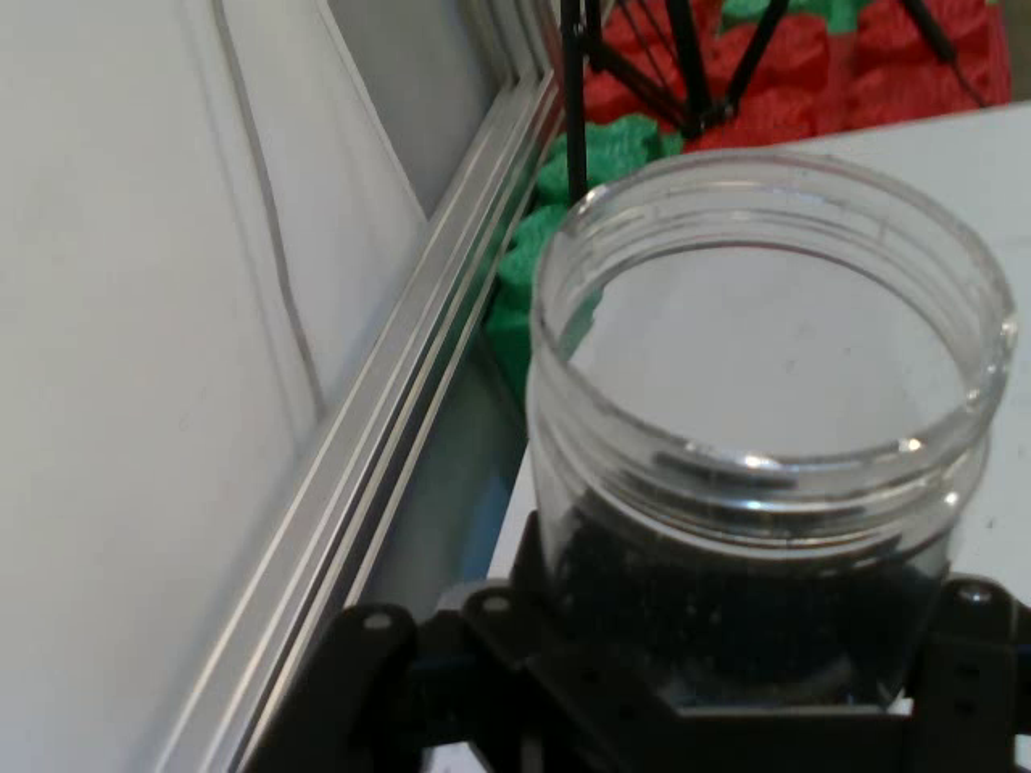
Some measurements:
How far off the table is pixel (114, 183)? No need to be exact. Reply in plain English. It's 0.23 m up.
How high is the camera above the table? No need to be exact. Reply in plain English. The camera is at 0.41 m.
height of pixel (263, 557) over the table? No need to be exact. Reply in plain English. It's 0.00 m up.
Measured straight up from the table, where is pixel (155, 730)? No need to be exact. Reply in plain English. It's 0.00 m up.
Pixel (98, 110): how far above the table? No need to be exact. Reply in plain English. Its height is 0.26 m.
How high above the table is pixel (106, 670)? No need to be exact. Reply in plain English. Its height is 0.04 m.
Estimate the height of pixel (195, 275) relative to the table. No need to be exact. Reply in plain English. It's 0.15 m up.
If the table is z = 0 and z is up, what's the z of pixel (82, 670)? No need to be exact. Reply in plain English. It's 0.06 m up.
